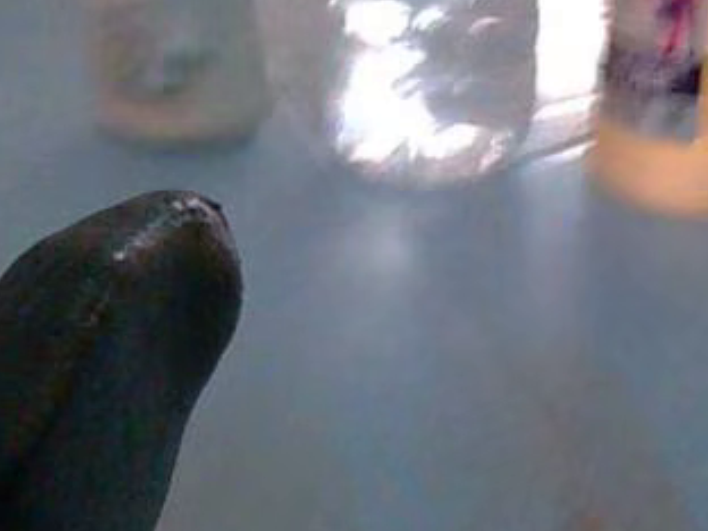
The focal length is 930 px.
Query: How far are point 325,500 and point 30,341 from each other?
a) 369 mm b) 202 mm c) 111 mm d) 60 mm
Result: c) 111 mm
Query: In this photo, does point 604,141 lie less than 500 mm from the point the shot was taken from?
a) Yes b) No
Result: a) Yes
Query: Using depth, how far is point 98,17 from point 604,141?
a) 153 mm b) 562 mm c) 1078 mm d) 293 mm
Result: a) 153 mm
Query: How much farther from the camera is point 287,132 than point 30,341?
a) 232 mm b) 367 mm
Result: a) 232 mm
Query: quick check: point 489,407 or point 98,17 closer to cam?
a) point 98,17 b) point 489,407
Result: b) point 489,407
